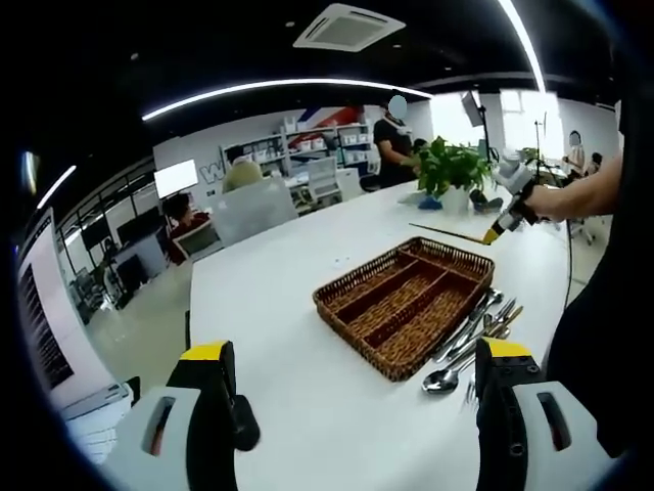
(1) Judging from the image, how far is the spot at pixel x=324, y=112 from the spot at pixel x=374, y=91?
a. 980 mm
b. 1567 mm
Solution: b
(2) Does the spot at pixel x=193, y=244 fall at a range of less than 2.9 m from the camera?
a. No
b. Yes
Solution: b
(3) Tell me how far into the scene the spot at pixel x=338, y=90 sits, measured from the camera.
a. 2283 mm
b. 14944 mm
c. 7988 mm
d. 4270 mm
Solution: d
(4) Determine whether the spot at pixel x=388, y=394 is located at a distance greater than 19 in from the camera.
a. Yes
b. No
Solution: b
